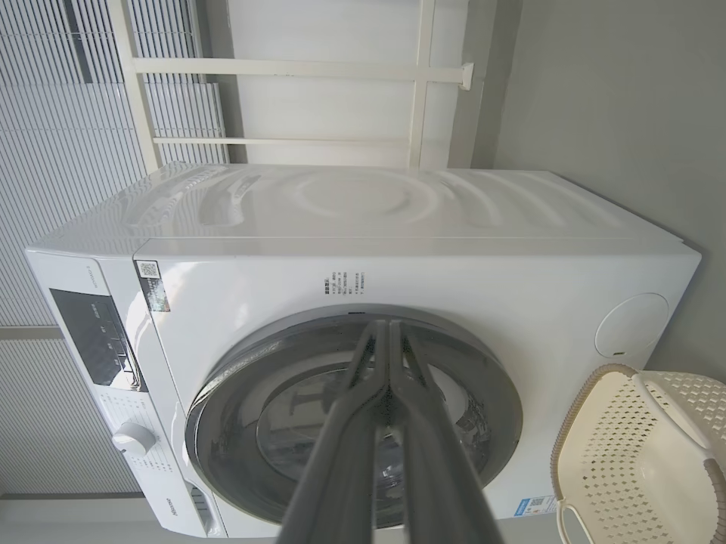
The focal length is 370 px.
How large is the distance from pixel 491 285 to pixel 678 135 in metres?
0.37

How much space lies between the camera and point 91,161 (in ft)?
4.23

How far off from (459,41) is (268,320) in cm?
121.0

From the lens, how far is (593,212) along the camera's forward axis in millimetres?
577

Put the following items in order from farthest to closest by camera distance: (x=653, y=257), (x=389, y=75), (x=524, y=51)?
(x=389, y=75), (x=524, y=51), (x=653, y=257)

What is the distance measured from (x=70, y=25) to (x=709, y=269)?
1.64 m

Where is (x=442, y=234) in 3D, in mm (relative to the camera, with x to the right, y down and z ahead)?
(104, -49, 488)

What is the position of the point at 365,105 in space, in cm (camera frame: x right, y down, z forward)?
(0.8, -54.8, 126.6)

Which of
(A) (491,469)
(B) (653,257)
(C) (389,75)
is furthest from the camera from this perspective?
(C) (389,75)

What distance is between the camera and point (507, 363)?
0.50m

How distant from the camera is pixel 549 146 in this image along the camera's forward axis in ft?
2.82

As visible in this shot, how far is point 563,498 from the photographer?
0.56 meters

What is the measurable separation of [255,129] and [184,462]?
1.06 m

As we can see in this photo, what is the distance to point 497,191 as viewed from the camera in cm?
65.3

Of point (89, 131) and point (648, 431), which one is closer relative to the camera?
point (648, 431)

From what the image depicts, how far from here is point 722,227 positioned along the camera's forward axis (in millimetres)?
440

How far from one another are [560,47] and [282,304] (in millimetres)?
852

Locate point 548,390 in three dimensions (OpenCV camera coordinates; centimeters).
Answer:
(27.5, 17.5, 52.5)

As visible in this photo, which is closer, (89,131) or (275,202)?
(275,202)

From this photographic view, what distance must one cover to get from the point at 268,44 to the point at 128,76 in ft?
1.34

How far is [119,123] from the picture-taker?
4.076 feet

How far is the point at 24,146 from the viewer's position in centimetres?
125.6

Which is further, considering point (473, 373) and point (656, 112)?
point (656, 112)
